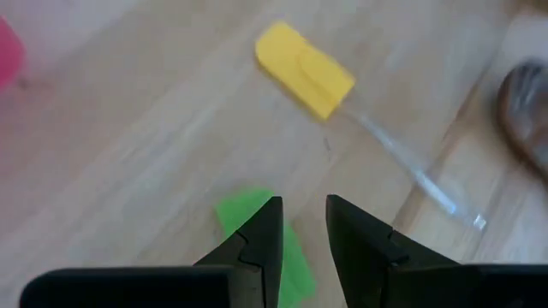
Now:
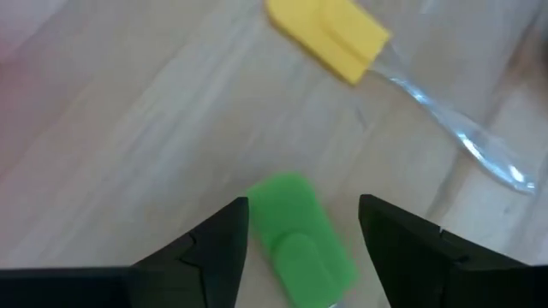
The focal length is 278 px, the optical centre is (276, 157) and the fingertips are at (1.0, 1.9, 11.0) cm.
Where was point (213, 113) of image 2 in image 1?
[202, 135]
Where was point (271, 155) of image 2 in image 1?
[248, 173]
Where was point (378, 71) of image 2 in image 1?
[345, 111]
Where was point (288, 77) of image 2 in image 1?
[269, 110]
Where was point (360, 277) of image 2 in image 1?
[317, 285]
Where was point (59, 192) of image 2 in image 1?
[59, 191]
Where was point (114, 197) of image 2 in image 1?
[107, 199]
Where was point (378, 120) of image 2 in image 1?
[343, 151]
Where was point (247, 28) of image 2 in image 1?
[239, 68]
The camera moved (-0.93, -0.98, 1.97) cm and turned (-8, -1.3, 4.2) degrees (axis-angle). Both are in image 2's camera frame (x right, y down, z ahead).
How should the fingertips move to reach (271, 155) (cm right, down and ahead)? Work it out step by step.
Match in image 1: (248, 173)
Lens distortion: small
Corrected for the turn = (248, 173) rotated by (8, 1.3, -4.2) degrees = (254, 136)
Disparity in y = 136 - 155 = -19 px
Pixels from centre = 136 - 157 = -21 px
Depth = (focal length × move down - pixels from centre × move ahead) / disparity = (278 × (-0.98) - (-21) × 1.97) / (-19) = (-272.44 - (-41.37)) / (-19) = -231.07 / (-19) = 12.2 cm
Right of the camera = (x - centre x) × depth / focal length = (271 - 276) × 12.2 / 278 = -0.2 cm
Down from the camera = (y - centre y) × depth / focal length = (155 - 157) × 12.2 / 278 = -0.1 cm
Offset = (right, down, depth) - fingertips = (-0.2, -0.1, 12.2) - (1.0, 1.9, 11.0) = (-1.2, -2.0, 1.2) cm
Between the fingers? no
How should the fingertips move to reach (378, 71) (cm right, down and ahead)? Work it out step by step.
Match in image 1: (345, 111)
Lens distortion: small
Corrected for the turn = (345, 111) rotated by (8, 1.3, -4.2) degrees = (349, 64)
Disparity in x = 349 - 378 = -29 px
Pixels from centre = 349 - 276 = 73 px
Depth = (focal length × move right - pixels from centre × move ahead) / disparity = (278 × (-0.93) - 73 × 1.97) / (-29) = (-258.54 - 143.81) / (-29) = -402.35 / (-29) = 13.9 cm
Right of the camera = (x - centre x) × depth / focal length = (378 - 276) × 13.9 / 278 = 5.1 cm
Down from the camera = (y - centre y) × depth / focal length = (71 - 157) × 13.9 / 278 = -4.3 cm
Offset = (right, down, depth) - fingertips = (5.1, -4.3, 13.9) - (1.0, 1.9, 11.0) = (4.1, -6.2, 2.9) cm
Between the fingers? no
